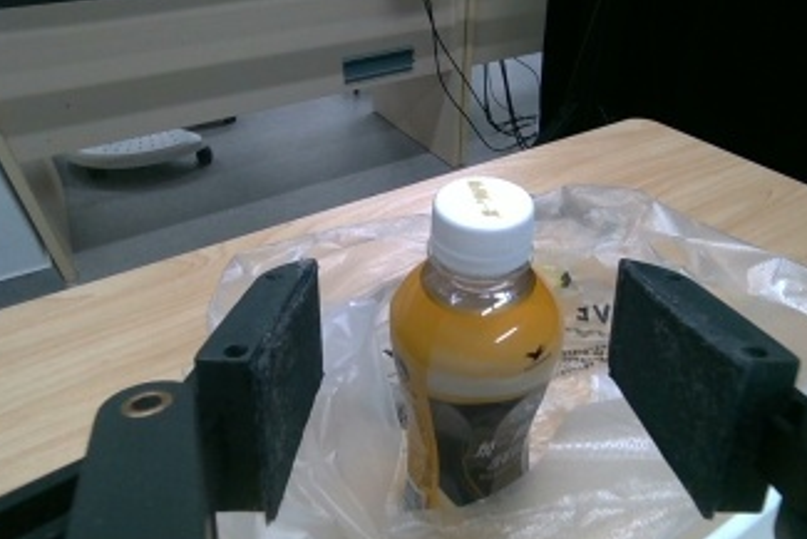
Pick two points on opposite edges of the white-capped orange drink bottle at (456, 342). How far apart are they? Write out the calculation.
True span ≈ 5.3 cm
Endpoints: (393, 349), (561, 331)
Span in pixels = √((561 - 393)² + (349 - 331)²) = 169 px
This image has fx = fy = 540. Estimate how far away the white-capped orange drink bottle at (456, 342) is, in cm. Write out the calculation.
Distance = focal length · true span / span in pixels = 540 · 5.3 / 169 = 16.9 cm
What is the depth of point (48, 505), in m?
0.060
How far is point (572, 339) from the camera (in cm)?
32.7
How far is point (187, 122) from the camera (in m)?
1.307
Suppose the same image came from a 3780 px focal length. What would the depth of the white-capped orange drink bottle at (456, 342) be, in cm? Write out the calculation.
Distance = focal length · true span / span in pixels = 3780 · 5.3 / 169 = 118.5 cm
